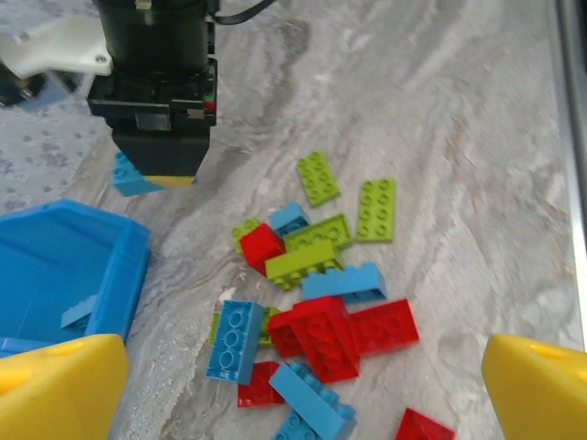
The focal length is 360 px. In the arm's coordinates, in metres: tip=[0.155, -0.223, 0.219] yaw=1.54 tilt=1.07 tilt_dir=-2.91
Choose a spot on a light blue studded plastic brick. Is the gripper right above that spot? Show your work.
Light blue studded plastic brick: pixel (359, 284)
Where the gripper would land: (429, 412)
Offset right in the image ≈ -0.031 m
Offset up in the image ≈ 0.088 m
Image right, in the arm's axes = (cos(yaw), sin(yaw)) = (cos(1.54), sin(1.54)) = (0.031, 1.000)
Image up, in the arm's axes = (-sin(yaw), cos(yaw)) = (-1.000, 0.031)
Move = offset right · image right + offset up · image up = -0.031 · (0.031, 1.000) + 0.088 · (-1.000, 0.031) = (-0.089, -0.028) m
Target = tip + move = (0.155, -0.223) + (-0.089, -0.028) = (0.066, -0.251) m
Distance to move = √((-0.089)² + (-0.028)²) = 0.093 m
Lined up (within 0.02 m)? 0.093 ≥ 0.02, so no
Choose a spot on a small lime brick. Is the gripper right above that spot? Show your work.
Small lime brick: pixel (318, 182)
Where the gripper would land: (429, 412)
Offset right in the image ≈ -0.070 m
Offset up in the image ≈ 0.214 m
Image right, in the arm's axes = (cos(yaw), sin(yaw)) = (cos(1.54), sin(1.54)) = (0.031, 1.000)
Image up, in the arm's axes = (-sin(yaw), cos(yaw)) = (-1.000, 0.031)
Move = offset right · image right + offset up · image up = -0.070 · (0.031, 1.000) + 0.214 · (-1.000, 0.031) = (-0.216, -0.063) m
Target = tip + move = (0.155, -0.223) + (-0.216, -0.063) = (-0.061, -0.286) m
Distance to move = √((-0.216)² + (-0.063)²) = 0.225 m
Lined up (within 0.02 m)? 0.225 ≥ 0.02, so no
